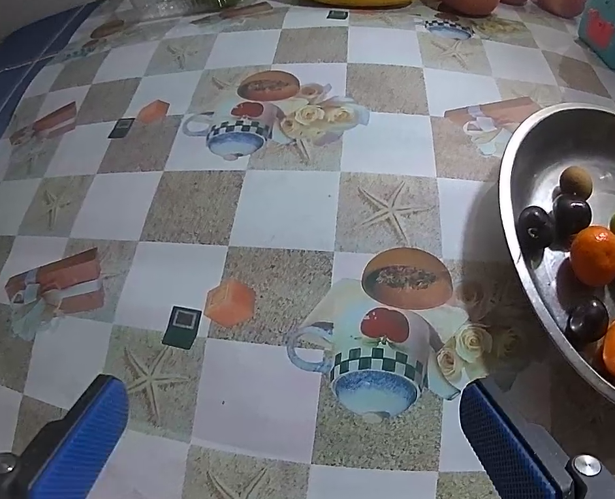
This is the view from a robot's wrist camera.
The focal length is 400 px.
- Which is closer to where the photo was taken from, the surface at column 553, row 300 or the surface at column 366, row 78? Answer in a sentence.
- Between the surface at column 553, row 300 and the surface at column 366, row 78, the lens is nearest to the surface at column 553, row 300.
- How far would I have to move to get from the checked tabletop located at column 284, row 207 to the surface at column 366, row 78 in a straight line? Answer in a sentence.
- The real-world distance between the checked tabletop located at column 284, row 207 and the surface at column 366, row 78 is approximately 14.5cm.
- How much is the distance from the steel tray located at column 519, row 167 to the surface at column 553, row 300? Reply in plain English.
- Straight-line distance, the steel tray located at column 519, row 167 to the surface at column 553, row 300: 8.8cm.
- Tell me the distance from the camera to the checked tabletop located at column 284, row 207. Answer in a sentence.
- The camera sees the checked tabletop located at column 284, row 207 at a depth of 26.4cm.
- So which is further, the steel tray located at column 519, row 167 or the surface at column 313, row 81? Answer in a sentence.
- Given the steel tray located at column 519, row 167 and the surface at column 313, row 81, the farther one from the lens is the surface at column 313, row 81.
